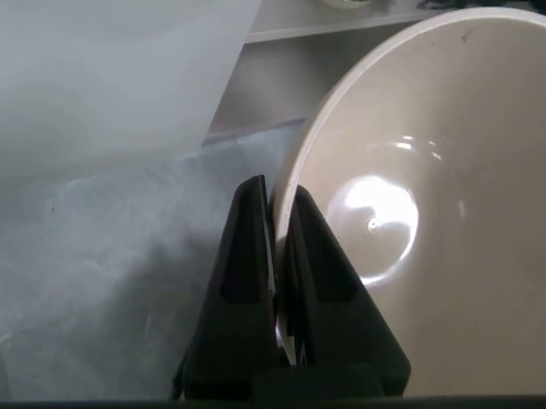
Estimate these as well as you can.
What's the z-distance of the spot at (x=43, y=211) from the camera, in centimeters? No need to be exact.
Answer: 67 centimeters.
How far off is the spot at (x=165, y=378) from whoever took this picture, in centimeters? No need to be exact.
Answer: It's about 69 centimeters away.
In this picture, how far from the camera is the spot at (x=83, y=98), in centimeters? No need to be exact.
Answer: Close to 38 centimeters.
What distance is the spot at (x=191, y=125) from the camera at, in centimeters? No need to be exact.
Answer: Roughly 58 centimeters from the viewpoint.
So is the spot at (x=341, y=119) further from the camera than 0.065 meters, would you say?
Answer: yes
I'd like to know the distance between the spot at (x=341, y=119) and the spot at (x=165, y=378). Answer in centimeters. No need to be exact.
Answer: My estimate is 70 centimeters.
